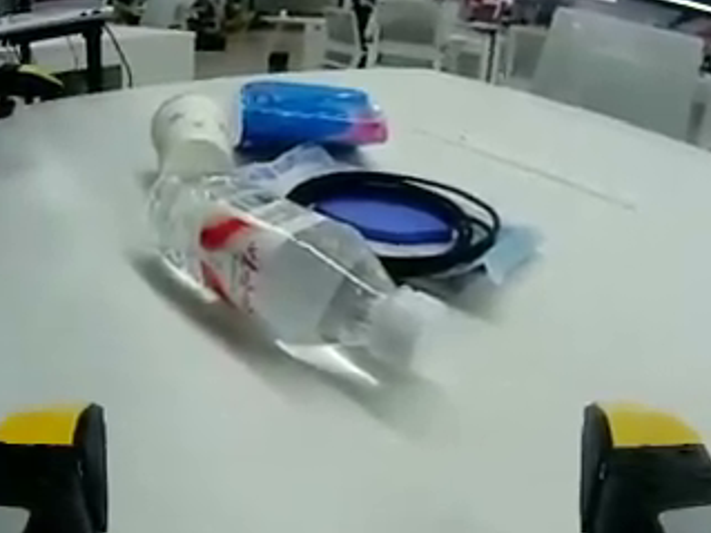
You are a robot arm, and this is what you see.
Estimate depth: the paper cup at column 192, row 132. Measure in millimetres. Digits only. -> 317
Estimate depth: the surface at column 268, row 304. Measure in millimetres. Digits only. -> 204
Estimate depth: the surface at column 527, row 134. Measure in millimetres. Digits only. -> 644
Estimate depth: the surface at column 531, row 101. Measure in millimetres. Digits only. -> 925
Estimate depth: the surface at column 59, row 201. Measure in millimetres. Digits only. -> 321
Estimate depth: the surface at column 85, row 221. Measure in millimetres. Digits only. -> 300
Estimate how far from the lens the surface at column 567, row 302 is. Measure in millimetres. Digits only. -> 273
What's the camera depth reading for the surface at column 188, row 241 (millimetres)? Digits only. -> 226
